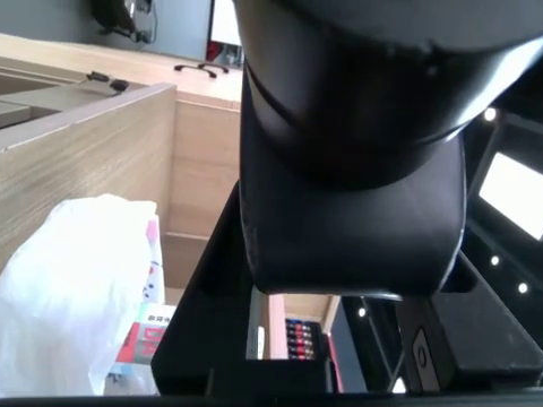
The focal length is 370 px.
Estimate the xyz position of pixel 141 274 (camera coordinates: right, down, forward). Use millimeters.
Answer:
(-91, 50, 267)

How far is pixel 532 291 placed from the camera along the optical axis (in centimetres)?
276.1

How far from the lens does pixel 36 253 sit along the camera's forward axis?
0.850 feet

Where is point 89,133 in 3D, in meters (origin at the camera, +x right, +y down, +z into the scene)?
(-0.184, -0.071, 0.384)

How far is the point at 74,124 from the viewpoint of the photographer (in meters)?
0.347

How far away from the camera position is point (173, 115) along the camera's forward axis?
0.758 metres

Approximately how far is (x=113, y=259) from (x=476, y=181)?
3848 millimetres

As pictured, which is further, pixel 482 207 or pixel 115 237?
pixel 482 207

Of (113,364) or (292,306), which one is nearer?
(113,364)

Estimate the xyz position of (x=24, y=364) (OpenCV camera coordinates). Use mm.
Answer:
(-154, 101, 237)

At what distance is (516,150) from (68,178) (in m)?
3.673

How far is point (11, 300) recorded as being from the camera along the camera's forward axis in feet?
0.789

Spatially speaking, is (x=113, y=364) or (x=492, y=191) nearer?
(x=113, y=364)

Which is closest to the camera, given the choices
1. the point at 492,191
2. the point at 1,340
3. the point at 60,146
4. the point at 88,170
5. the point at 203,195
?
the point at 1,340

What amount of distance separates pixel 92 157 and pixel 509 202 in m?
3.416

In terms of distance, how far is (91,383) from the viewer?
0.250 metres

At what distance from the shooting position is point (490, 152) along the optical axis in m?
3.403

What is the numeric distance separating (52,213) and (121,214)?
5.3 cm

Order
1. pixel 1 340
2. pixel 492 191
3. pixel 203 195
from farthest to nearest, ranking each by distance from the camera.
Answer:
pixel 492 191 > pixel 203 195 > pixel 1 340

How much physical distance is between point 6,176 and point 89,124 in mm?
139

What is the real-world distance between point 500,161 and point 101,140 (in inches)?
141.09

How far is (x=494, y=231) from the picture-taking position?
10.533 feet

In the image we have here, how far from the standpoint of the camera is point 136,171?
0.581 metres
